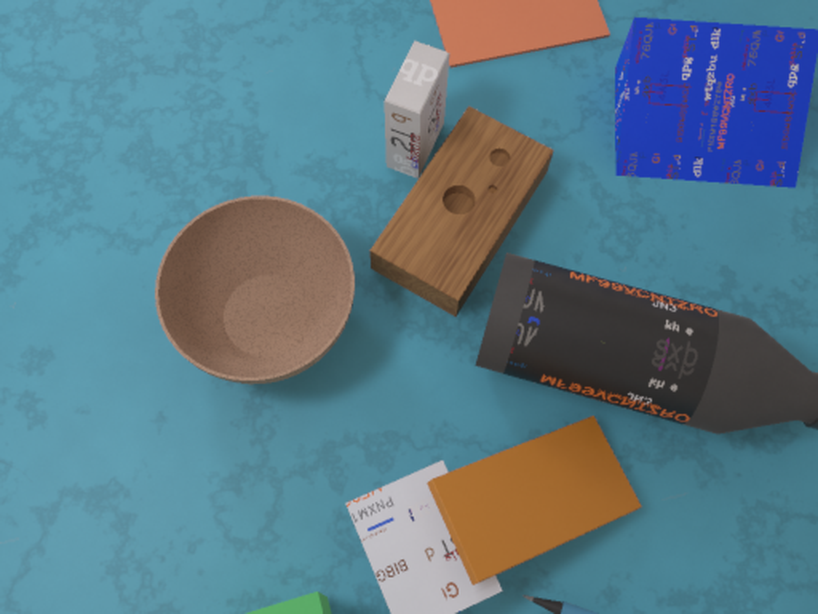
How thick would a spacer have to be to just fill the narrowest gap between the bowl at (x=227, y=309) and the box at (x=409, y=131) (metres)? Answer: 0.06 metres.
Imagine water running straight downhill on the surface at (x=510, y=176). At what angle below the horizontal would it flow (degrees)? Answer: 0°.
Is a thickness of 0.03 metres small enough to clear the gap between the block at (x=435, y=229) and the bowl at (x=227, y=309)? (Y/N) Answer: N.
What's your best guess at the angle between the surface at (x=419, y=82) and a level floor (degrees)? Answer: 0°.
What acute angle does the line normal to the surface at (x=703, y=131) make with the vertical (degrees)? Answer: 33°.
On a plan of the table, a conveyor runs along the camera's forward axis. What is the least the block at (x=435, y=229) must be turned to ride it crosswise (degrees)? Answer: 59°.
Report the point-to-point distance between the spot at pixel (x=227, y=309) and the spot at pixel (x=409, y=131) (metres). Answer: 0.14 metres.
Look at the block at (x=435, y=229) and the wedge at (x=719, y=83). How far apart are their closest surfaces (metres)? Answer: 0.04 metres.
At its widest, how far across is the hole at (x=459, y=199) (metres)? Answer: 0.02 metres.
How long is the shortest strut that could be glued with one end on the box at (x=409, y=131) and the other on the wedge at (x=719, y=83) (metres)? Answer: 0.10 metres.
